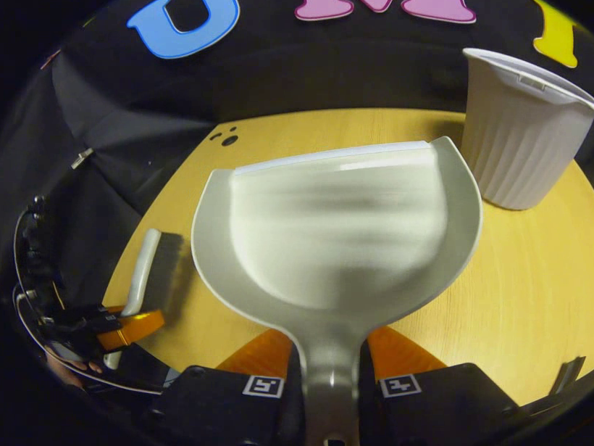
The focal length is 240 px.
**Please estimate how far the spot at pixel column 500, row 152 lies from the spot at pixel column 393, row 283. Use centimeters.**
26.8

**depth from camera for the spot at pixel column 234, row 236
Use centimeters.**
18.4

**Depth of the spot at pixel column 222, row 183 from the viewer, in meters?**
0.198

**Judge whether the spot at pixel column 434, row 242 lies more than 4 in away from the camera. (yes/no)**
Yes

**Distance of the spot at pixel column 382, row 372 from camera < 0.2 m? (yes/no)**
Yes

